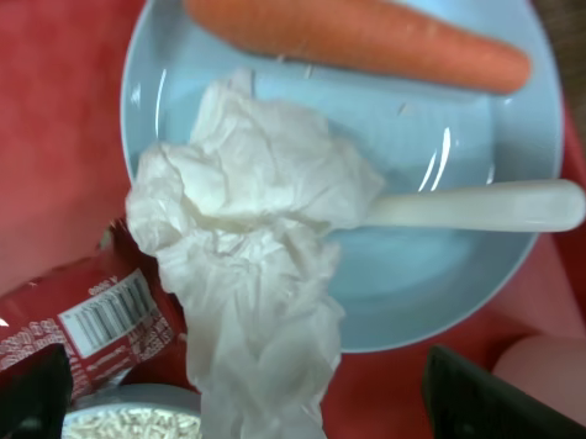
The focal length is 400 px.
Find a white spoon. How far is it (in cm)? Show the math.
Pixel: (536, 205)
Opposite edges: (476, 188), (476, 229)
Apparent size = 229 - 188 = 41 px
Real size ~ 1.7 cm
Distance = focal length * real size / apparent size = 400 * 1.7 / 41 = 16.6 cm
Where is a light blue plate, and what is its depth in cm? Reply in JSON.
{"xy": [444, 137], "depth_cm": 18.2}
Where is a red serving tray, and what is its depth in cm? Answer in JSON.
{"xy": [565, 297], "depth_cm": 19.6}
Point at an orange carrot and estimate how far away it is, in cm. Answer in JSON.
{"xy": [374, 36], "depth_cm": 15.6}
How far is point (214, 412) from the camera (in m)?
0.107
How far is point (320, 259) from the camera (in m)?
0.121
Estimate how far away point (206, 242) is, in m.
0.114
